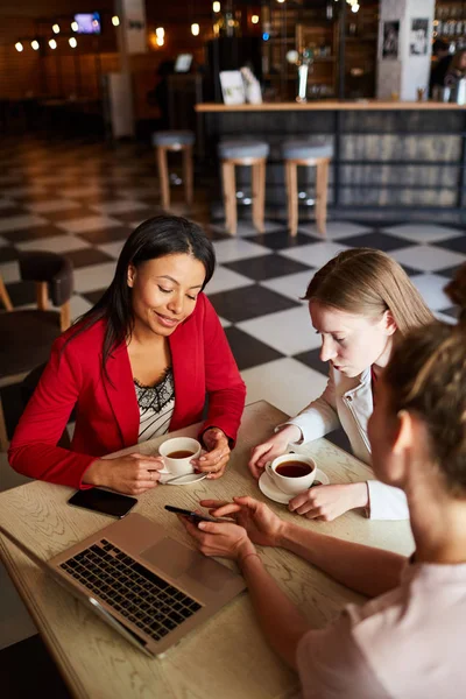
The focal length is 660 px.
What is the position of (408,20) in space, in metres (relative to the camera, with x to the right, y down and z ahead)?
(1.70, -3.19, 6.42)

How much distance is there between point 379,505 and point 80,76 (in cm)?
1596

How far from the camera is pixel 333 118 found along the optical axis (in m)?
5.86

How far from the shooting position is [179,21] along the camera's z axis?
45.6ft

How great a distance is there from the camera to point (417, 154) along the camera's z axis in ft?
19.1

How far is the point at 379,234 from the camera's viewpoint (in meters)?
5.53

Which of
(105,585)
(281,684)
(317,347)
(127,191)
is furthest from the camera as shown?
(127,191)

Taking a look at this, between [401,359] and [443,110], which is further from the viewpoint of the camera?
[443,110]

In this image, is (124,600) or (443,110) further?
(443,110)

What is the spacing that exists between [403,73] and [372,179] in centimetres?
143

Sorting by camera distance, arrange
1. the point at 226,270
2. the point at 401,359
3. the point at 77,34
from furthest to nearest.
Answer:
the point at 77,34, the point at 226,270, the point at 401,359

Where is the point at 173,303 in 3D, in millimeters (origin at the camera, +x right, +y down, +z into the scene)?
(-137, -105, 1515)

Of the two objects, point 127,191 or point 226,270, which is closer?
point 226,270

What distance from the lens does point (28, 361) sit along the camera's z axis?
2420mm

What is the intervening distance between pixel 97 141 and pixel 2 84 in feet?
17.1

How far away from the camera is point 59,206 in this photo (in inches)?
272

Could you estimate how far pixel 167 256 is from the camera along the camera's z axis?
1497mm

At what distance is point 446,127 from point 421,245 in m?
1.26

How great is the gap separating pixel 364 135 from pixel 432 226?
3.31 feet

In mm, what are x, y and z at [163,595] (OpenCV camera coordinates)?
(-106, 376, 1011)

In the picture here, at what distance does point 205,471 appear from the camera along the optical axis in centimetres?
133

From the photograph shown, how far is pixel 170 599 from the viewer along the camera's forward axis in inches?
39.5

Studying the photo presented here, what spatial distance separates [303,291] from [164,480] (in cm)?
303
